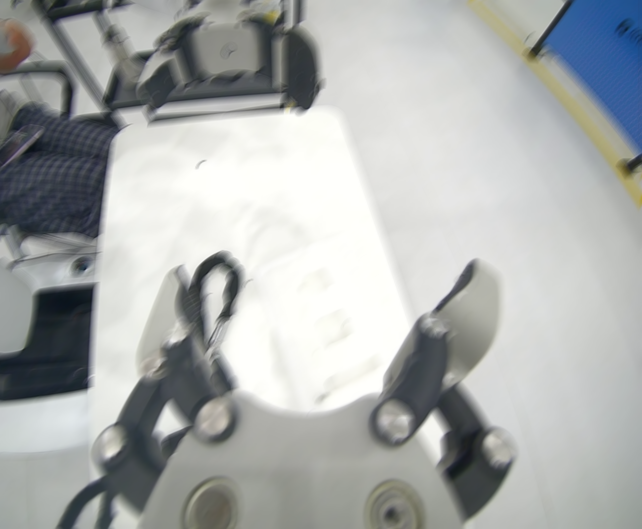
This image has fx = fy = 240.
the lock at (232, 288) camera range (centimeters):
45.6
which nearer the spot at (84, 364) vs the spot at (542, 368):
spot at (84, 364)
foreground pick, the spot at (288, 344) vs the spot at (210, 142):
spot at (288, 344)
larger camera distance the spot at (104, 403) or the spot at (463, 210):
spot at (463, 210)
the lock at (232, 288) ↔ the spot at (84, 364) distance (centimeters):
64.7
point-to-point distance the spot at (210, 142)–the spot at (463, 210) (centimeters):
129.9
